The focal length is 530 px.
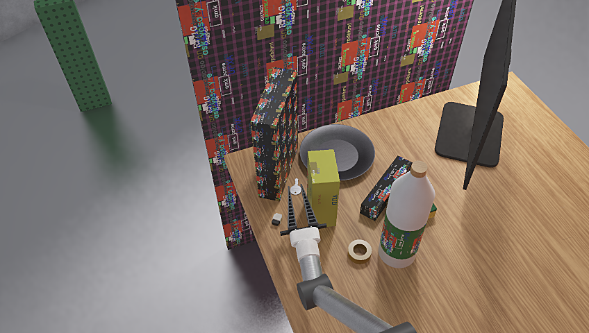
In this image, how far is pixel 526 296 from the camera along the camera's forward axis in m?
1.162

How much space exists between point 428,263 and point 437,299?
0.295 ft

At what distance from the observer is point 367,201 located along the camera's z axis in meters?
1.283

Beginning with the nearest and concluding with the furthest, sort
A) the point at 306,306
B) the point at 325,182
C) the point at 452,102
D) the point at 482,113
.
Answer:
the point at 306,306 → the point at 325,182 → the point at 482,113 → the point at 452,102

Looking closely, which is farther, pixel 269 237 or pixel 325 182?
pixel 269 237

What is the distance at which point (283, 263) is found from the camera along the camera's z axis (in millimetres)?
1222

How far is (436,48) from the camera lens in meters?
1.849

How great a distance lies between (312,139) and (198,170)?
1.250 metres

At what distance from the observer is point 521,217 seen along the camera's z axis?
1297 mm

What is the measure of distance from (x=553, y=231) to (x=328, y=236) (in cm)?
54.1

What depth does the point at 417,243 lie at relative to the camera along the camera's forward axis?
114.4cm

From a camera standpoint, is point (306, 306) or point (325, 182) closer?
point (306, 306)

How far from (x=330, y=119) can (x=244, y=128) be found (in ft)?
1.085

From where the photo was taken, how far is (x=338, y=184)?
1.159 meters

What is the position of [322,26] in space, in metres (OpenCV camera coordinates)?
(0.085, -0.424, 1.588)

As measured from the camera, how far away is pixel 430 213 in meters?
1.278

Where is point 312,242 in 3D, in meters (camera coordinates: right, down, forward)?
(0.038, 0.159, 1.102)

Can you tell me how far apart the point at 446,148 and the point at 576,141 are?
36.6 cm

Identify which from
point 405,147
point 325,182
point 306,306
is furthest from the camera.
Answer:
point 405,147

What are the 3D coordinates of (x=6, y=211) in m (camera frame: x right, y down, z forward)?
(-1.333, 0.207, 2.441)

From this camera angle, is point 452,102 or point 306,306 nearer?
point 306,306

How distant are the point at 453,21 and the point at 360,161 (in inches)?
27.88

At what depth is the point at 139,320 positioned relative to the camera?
2.090m
